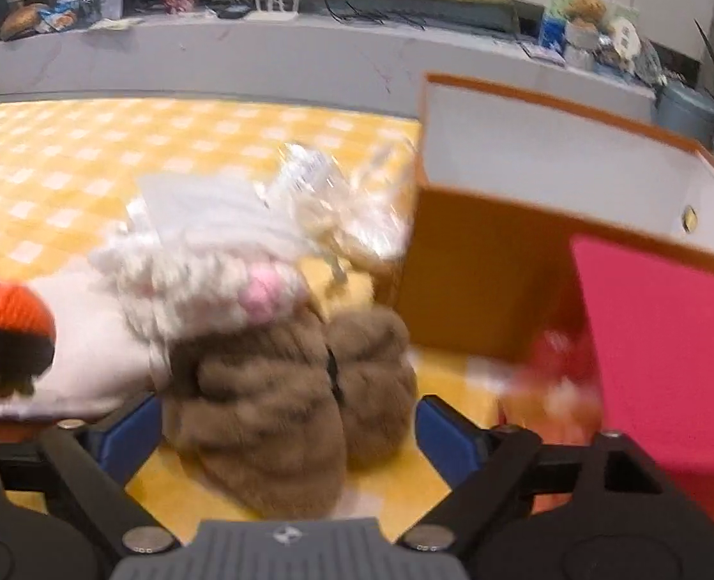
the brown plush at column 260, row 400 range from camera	8.6 inches
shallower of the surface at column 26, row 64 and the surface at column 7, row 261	the surface at column 7, row 261
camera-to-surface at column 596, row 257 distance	8.3 inches
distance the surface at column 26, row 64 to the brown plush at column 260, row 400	98.2 inches
